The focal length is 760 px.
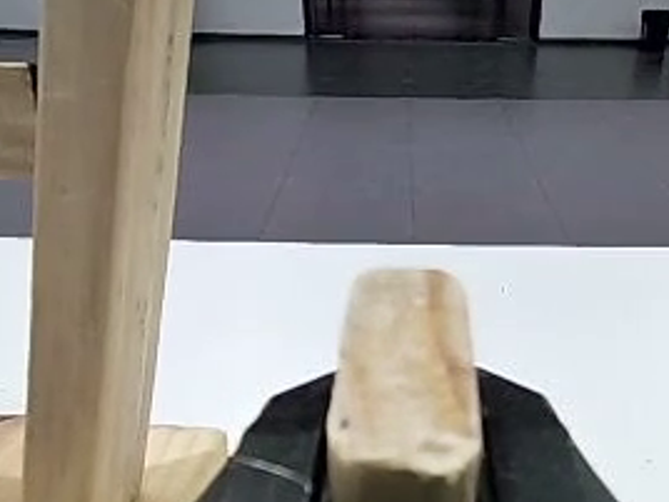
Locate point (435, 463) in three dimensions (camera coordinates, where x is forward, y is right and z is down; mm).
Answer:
(61, 8, 18)

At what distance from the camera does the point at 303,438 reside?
7.3 cm

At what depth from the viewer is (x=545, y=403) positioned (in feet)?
0.255

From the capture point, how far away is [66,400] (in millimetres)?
167

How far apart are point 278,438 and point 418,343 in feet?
0.056

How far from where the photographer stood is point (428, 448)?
0.062 m

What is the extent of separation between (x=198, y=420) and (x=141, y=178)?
0.122m

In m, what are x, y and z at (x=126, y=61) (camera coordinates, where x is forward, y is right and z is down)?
(0.141, -0.036, -0.032)

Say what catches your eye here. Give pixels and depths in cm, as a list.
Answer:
- short wooden crossbar (405, 423): 6.5 cm

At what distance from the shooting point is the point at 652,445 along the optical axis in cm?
24.5

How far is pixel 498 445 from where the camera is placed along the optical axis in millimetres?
70

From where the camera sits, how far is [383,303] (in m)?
0.085

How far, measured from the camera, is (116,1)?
13.9cm
